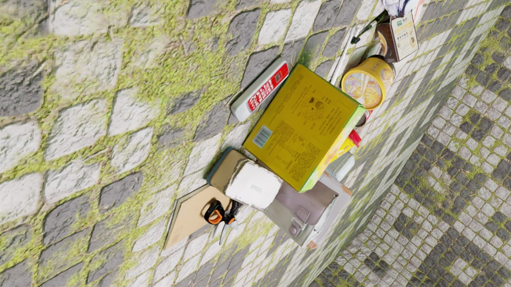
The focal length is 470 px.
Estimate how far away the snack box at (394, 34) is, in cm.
119.4
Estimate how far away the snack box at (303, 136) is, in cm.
94.0
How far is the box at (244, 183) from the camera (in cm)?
94.5
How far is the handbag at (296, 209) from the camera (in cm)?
107.2
